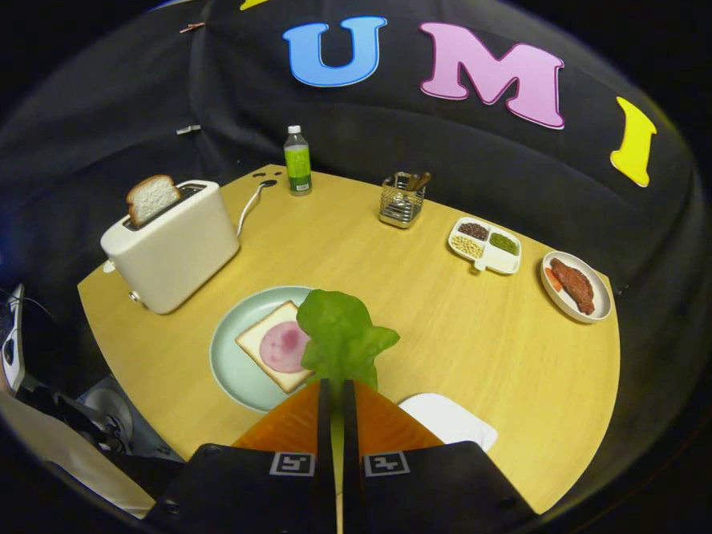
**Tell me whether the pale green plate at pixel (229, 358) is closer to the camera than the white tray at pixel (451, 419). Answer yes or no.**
no

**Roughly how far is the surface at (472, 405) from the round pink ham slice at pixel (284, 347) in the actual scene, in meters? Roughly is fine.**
0.26

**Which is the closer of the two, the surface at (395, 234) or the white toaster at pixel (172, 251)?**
white toaster at pixel (172, 251)

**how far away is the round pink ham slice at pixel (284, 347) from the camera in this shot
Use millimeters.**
301

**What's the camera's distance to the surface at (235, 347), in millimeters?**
309

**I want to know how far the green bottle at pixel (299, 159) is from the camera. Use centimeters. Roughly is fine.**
60

